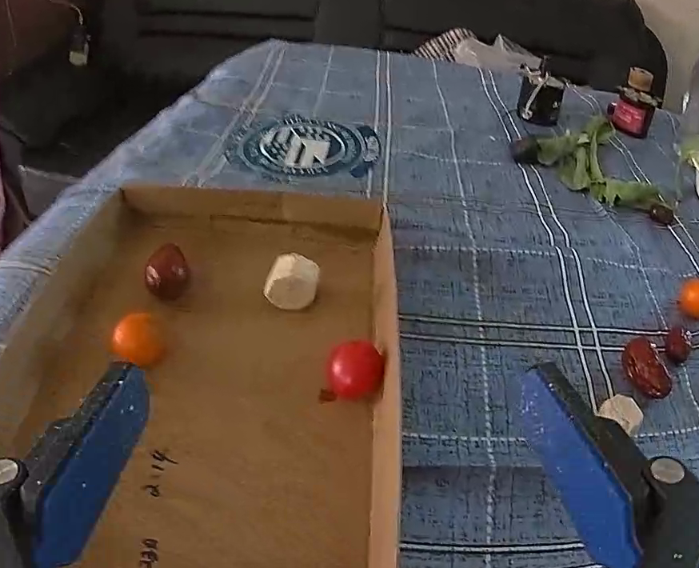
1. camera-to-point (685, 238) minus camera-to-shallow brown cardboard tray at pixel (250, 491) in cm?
around 18.3 cm
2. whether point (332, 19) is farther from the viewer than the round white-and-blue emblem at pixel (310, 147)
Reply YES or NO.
YES
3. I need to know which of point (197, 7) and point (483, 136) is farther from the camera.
point (197, 7)
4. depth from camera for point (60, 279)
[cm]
around 27.2 cm
